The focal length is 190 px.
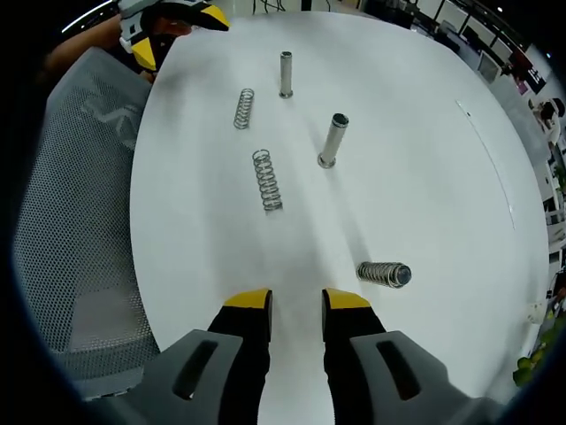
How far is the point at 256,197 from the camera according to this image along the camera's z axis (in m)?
0.15

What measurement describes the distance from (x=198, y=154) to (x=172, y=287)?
0.420ft

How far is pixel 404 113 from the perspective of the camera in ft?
0.63

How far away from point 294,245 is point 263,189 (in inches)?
2.08

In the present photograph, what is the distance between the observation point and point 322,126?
17.7 centimetres

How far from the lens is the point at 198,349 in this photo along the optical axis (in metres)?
0.05

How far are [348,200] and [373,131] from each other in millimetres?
91

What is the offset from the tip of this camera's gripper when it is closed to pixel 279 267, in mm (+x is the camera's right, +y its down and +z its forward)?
(-12, -18, 13)

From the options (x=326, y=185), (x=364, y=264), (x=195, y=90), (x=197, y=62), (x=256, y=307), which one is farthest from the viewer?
(x=197, y=62)

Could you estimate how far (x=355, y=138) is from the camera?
6.85 inches

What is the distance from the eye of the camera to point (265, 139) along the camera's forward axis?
0.559 feet

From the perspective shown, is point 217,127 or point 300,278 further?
point 217,127

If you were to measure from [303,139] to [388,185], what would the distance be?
9.3 cm

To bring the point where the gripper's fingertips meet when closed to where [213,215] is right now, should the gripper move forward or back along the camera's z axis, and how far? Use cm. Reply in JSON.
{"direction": "forward", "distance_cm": 2.4}

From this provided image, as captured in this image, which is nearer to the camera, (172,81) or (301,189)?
(301,189)

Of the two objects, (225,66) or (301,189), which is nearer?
(301,189)

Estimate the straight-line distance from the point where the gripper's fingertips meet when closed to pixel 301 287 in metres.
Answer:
0.01

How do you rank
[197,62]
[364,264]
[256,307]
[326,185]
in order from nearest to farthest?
[256,307], [364,264], [326,185], [197,62]

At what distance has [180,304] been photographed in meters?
0.13

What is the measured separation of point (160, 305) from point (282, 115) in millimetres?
223

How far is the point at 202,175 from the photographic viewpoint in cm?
15.9

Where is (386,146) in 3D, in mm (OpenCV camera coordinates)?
(102, -68, 173)

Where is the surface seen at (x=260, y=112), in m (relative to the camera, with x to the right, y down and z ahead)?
(-0.032, -0.106, 0.181)

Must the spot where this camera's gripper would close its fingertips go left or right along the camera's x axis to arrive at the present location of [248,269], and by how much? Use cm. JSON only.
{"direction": "left", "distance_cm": 3.6}

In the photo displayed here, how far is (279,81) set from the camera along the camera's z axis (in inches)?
7.77

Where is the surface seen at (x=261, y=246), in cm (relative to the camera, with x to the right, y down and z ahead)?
(-2.2, 2.8, 14.3)

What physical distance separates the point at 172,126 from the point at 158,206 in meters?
0.10
